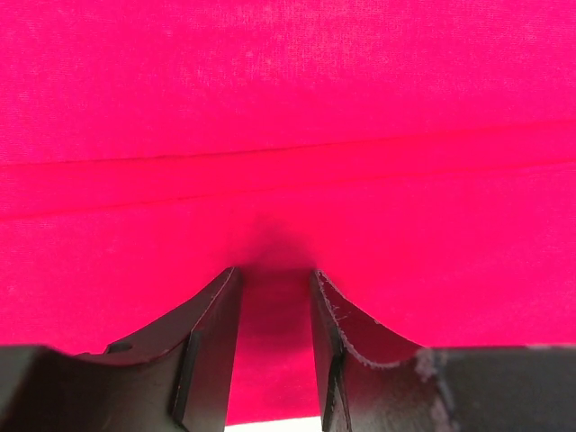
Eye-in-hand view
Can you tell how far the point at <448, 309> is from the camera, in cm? 16.0 cm
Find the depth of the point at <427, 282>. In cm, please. 15.5 cm
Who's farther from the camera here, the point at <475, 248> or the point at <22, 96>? the point at <475, 248>
